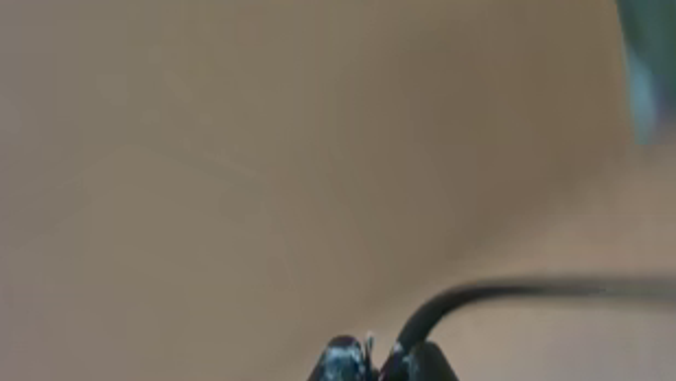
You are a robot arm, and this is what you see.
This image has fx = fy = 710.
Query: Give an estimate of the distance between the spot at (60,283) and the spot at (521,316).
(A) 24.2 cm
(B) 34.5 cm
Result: A
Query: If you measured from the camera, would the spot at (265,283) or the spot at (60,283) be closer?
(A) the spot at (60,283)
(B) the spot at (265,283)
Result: A
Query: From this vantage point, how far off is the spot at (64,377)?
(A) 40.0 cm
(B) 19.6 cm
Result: A
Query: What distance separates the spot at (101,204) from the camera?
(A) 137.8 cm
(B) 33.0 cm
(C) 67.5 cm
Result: B
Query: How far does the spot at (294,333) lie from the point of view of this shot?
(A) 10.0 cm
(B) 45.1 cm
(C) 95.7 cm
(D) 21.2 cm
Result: B
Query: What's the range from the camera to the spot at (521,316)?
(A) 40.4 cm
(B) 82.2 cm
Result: A
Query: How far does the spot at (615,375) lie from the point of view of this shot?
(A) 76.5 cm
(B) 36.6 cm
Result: B
